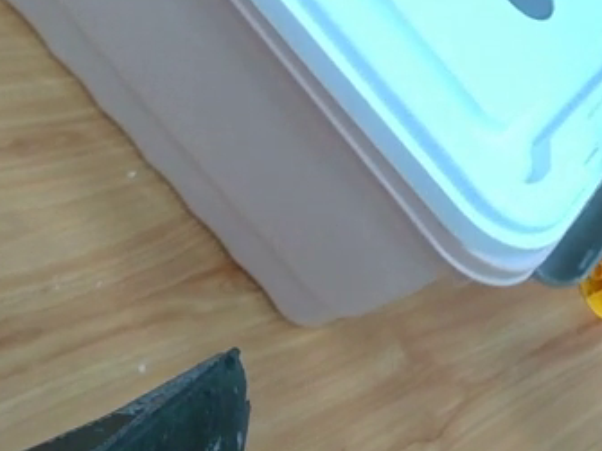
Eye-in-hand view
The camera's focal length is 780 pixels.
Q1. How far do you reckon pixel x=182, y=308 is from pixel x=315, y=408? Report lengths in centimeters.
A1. Around 7.6 centimeters, point to point.

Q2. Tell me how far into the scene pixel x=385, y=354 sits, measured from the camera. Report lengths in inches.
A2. It's 15.7 inches away.

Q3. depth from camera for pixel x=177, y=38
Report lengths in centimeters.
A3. That's 29.9 centimeters.

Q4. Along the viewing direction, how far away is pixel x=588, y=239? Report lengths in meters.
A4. Around 0.317 meters.

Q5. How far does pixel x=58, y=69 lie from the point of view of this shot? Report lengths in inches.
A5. The depth is 14.9 inches.

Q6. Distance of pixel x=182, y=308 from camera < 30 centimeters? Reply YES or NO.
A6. NO

